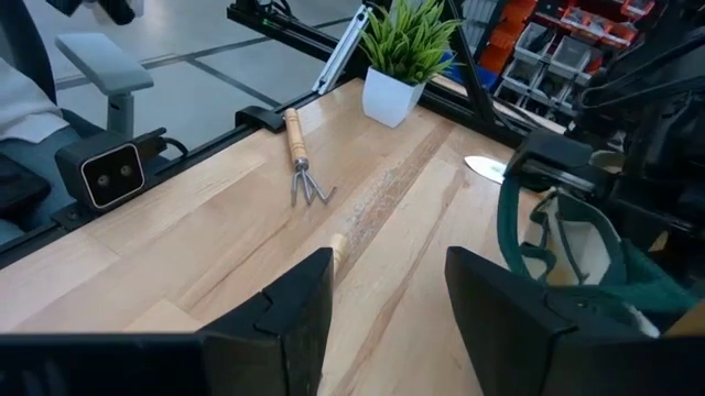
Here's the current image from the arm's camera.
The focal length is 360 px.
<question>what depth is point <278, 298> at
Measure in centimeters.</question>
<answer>7.2 cm.</answer>
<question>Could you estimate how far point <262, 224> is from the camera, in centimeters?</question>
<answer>31.1 cm.</answer>
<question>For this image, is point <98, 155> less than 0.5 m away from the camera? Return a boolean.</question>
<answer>True</answer>
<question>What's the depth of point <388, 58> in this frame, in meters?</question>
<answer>0.436 m.</answer>
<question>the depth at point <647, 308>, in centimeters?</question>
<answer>18.5 cm.</answer>
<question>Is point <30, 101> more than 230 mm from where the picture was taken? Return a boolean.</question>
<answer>True</answer>
